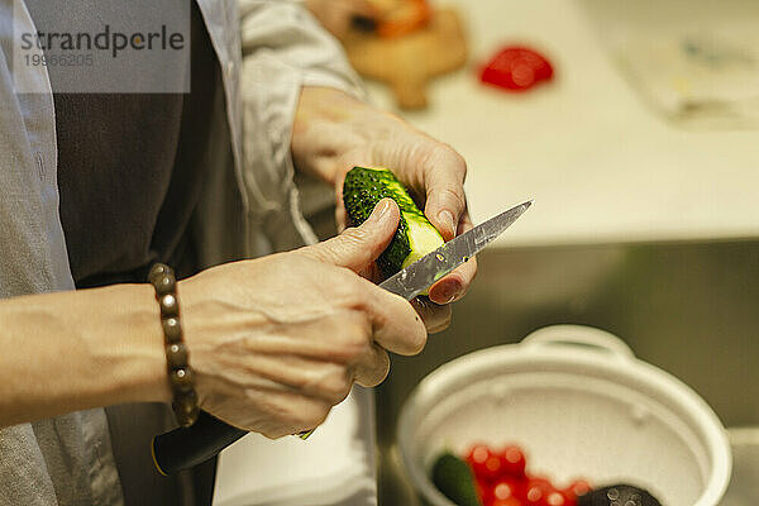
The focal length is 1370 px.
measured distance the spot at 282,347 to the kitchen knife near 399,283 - 3.1 inches.
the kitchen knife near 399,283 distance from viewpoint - 24.8 inches.
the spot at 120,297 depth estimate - 22.3 inches.
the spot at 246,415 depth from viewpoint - 23.1 inches.
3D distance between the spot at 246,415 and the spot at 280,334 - 1.6 inches.
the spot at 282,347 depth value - 22.6 inches.
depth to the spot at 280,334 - 22.7 inches.
